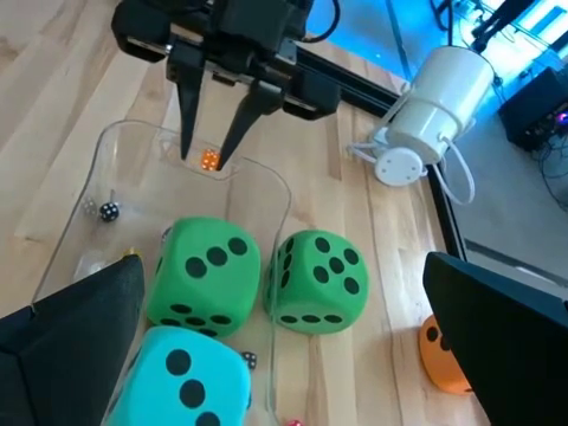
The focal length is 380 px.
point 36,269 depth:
12.3 inches
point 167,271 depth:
11.2 inches
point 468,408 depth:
17.7 inches
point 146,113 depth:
18.3 inches
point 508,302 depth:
3.2 inches
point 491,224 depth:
100.5 inches
